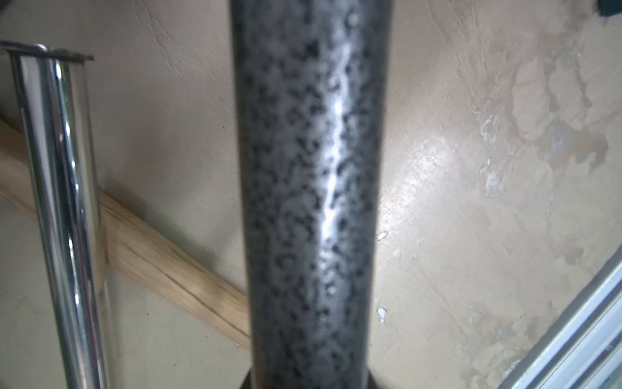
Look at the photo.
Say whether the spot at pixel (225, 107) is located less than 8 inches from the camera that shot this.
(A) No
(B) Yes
(B)

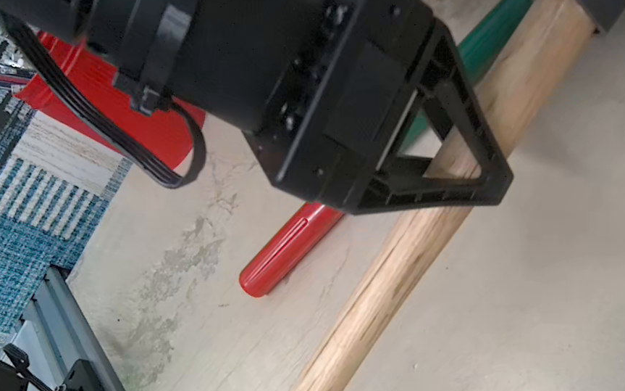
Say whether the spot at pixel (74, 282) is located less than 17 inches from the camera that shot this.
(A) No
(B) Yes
(A)

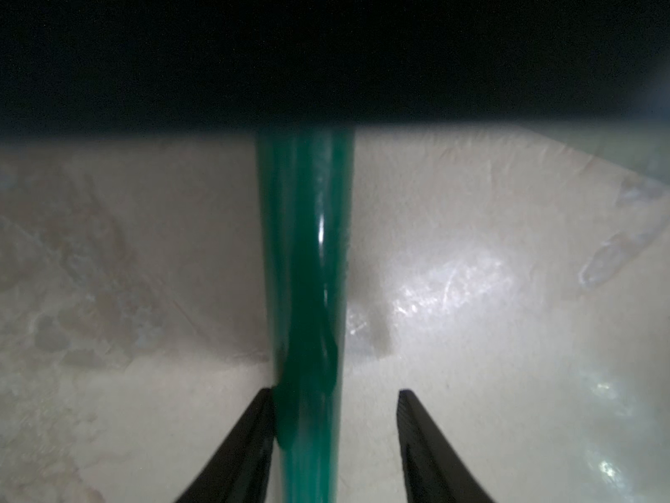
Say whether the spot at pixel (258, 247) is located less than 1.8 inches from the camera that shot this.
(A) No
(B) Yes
(A)

